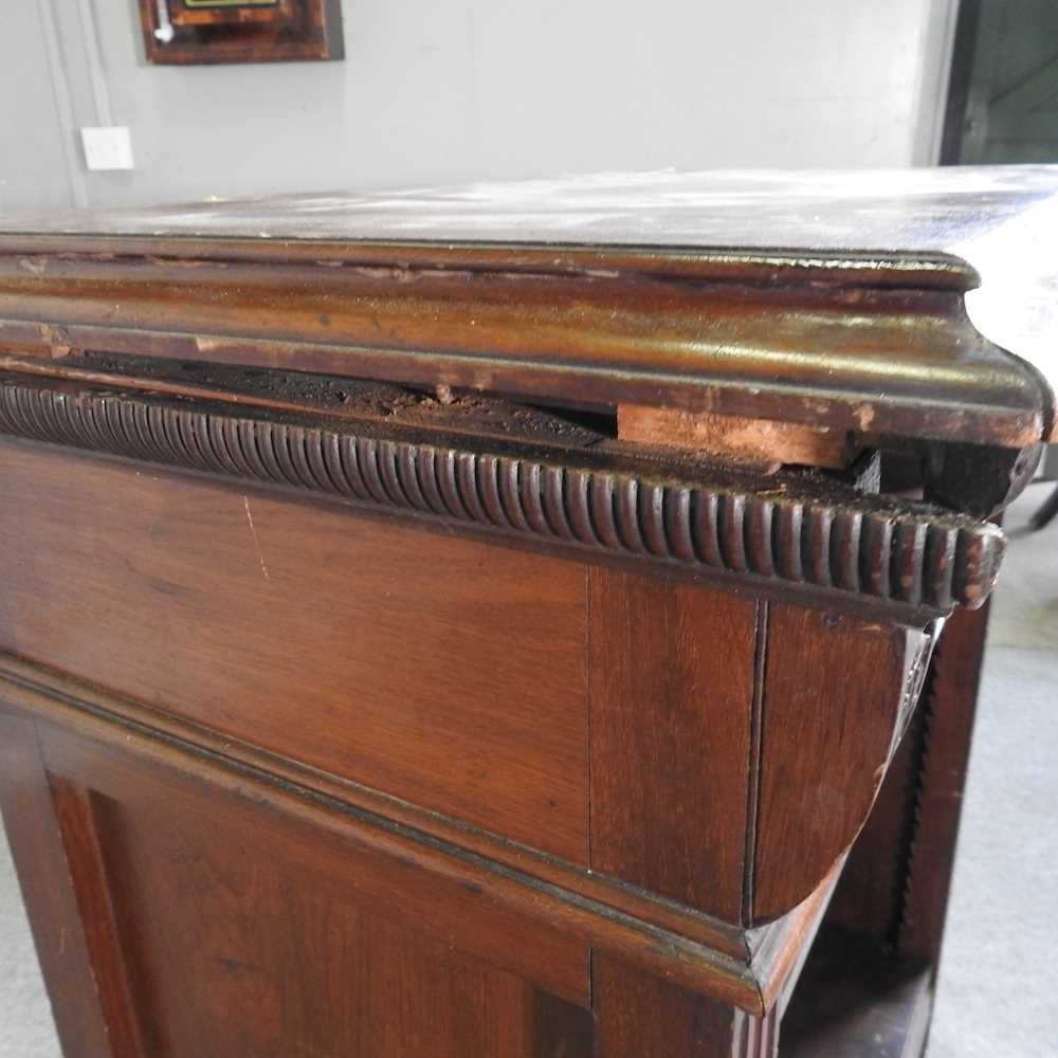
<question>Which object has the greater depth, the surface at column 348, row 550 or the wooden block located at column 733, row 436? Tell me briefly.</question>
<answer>I think the surface at column 348, row 550.</answer>
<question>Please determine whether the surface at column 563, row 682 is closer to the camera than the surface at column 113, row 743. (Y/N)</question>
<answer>Y</answer>
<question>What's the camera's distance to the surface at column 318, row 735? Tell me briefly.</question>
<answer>Looks like 70.1 cm.</answer>
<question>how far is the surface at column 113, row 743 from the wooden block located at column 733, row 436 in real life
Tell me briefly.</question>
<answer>They're about 39.1 cm apart.</answer>
